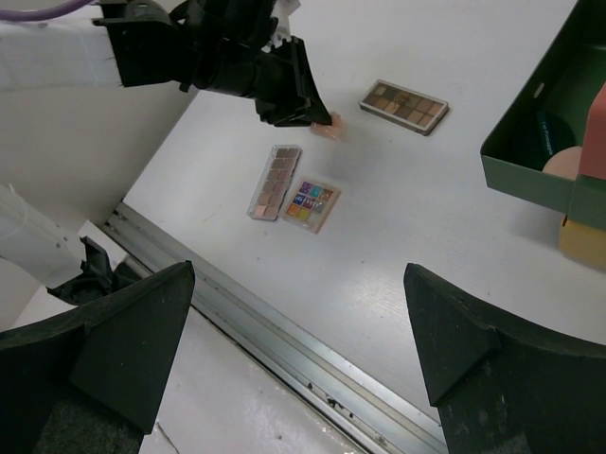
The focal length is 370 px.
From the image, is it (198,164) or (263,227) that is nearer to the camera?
(263,227)

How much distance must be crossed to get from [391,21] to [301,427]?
0.63 meters

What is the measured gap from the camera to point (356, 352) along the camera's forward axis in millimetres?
418

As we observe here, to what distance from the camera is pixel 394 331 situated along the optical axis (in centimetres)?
41.0

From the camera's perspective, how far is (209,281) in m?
0.57

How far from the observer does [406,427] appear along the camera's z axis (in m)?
0.37

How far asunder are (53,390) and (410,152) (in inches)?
18.89

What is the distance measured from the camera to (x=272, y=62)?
42.1 centimetres

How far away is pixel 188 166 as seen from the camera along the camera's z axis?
2.353ft

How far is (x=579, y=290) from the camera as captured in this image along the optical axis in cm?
34.6

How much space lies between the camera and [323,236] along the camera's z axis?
0.50m

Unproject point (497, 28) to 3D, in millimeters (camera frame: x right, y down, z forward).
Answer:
(263, -277, 519)

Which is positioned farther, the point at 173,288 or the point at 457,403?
the point at 173,288

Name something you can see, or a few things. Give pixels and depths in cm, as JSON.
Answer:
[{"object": "metal rail", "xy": [284, 331], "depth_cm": 47.2}, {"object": "pinched compact", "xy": [329, 129], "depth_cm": 56.4}, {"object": "dark green disc", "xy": [549, 132], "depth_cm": 31.7}, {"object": "peach compact", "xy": [565, 163], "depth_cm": 30.7}]

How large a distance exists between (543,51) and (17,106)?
0.83m

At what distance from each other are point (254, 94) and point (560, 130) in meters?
0.31

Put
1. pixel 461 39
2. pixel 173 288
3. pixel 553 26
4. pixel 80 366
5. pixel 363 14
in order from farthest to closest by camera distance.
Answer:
pixel 363 14 → pixel 461 39 → pixel 553 26 → pixel 173 288 → pixel 80 366

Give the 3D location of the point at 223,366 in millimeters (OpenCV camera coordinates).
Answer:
(-114, 185, 482)
